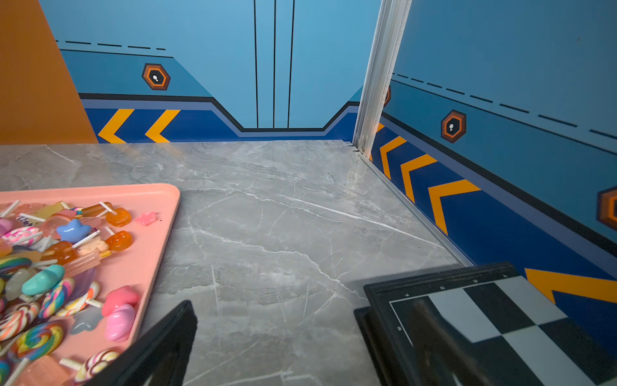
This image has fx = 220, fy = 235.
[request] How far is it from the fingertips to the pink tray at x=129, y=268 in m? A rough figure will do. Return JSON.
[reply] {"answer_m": 0.21}
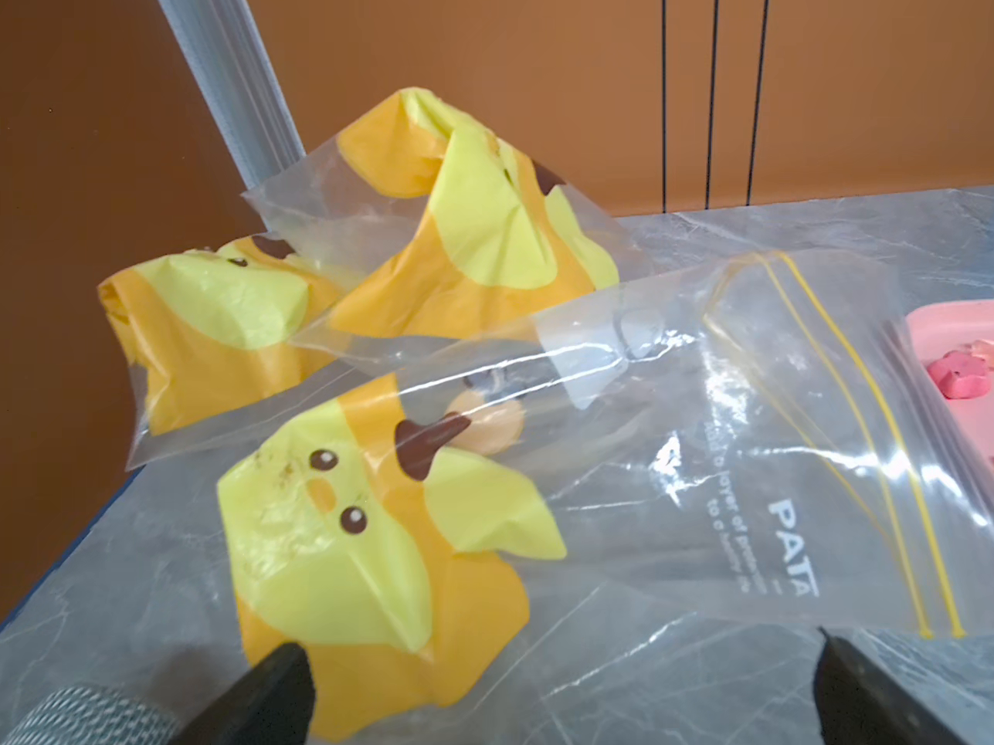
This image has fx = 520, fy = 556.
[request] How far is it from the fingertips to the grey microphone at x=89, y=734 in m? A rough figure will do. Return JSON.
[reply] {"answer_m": 0.14}
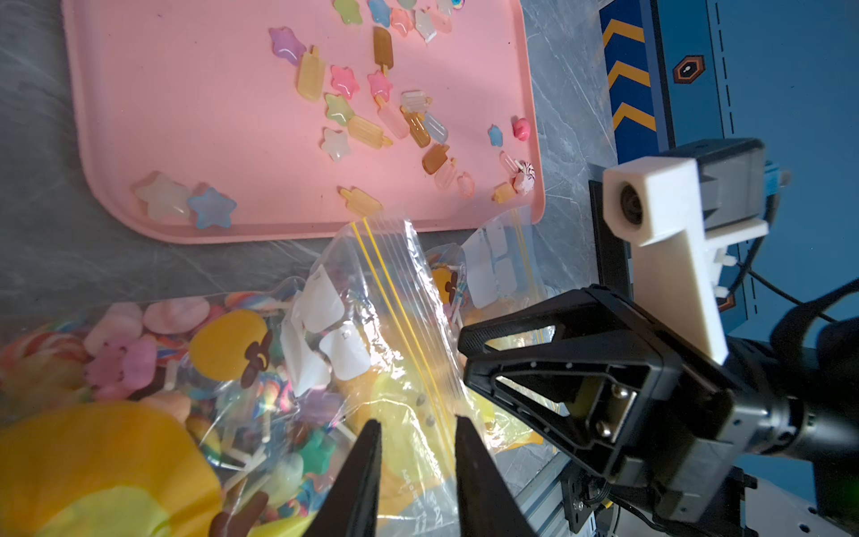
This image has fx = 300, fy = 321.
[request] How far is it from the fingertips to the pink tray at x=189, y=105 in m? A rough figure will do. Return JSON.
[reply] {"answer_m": 0.19}
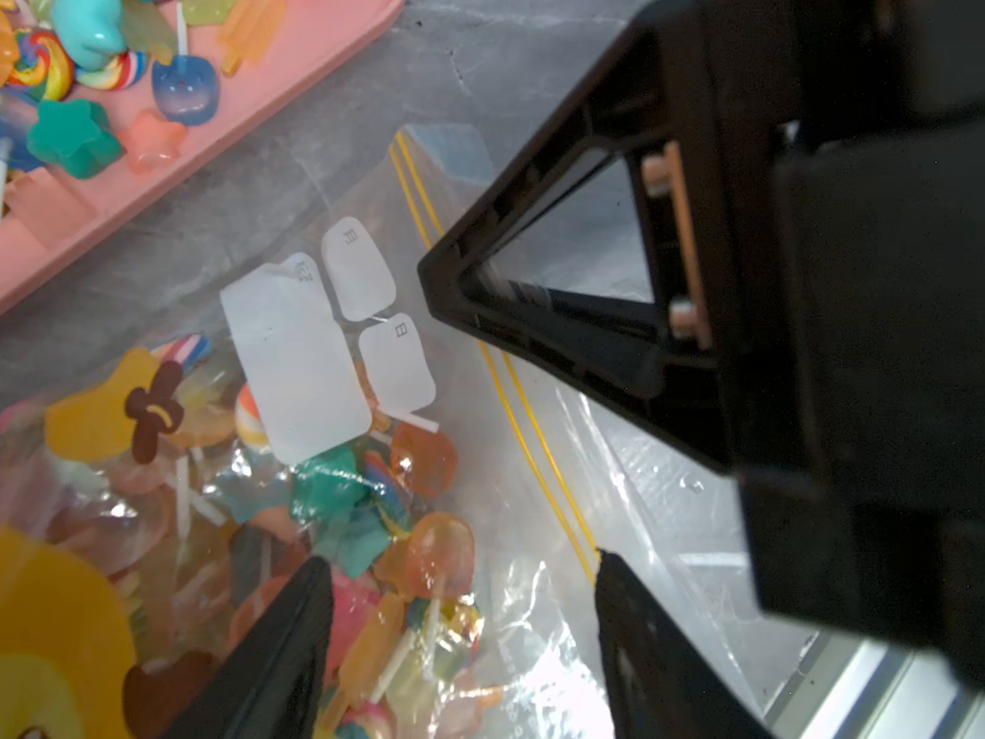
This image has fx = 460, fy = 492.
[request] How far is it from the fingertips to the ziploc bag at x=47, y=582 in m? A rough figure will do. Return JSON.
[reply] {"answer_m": 0.09}
